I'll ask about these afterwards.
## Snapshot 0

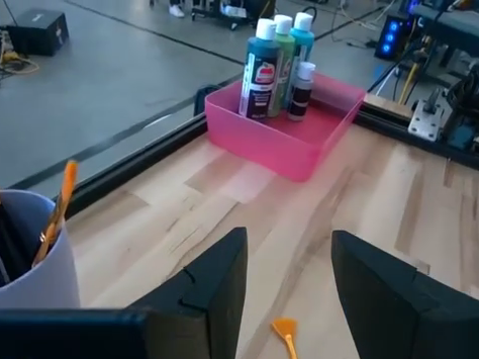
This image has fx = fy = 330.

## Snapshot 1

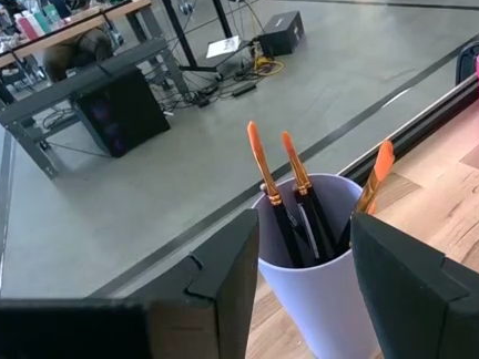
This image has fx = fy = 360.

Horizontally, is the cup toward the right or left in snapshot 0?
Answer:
left
